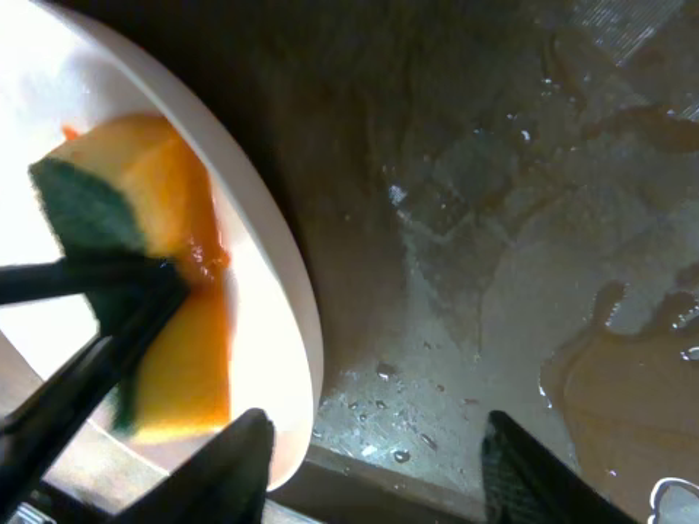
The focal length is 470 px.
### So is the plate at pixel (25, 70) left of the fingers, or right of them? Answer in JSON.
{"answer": "left"}

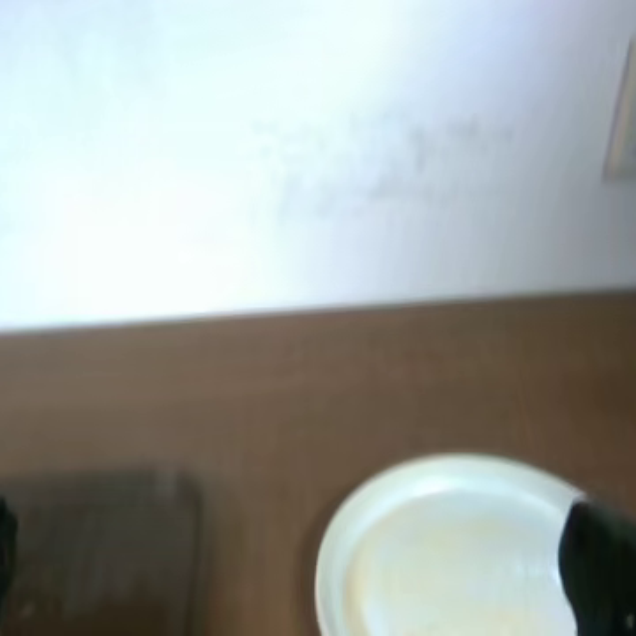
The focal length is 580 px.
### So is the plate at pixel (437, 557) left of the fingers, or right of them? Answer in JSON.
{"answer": "right"}

